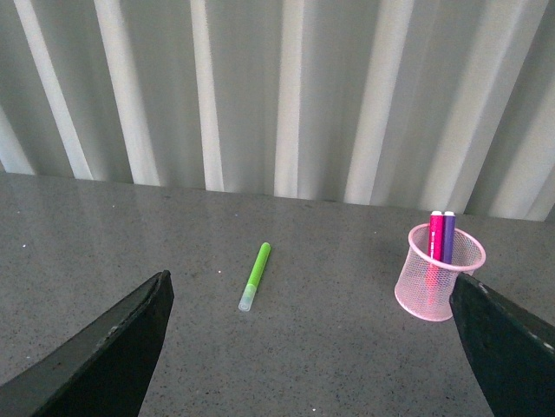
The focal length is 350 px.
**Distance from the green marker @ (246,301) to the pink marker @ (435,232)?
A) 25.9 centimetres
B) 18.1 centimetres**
A)

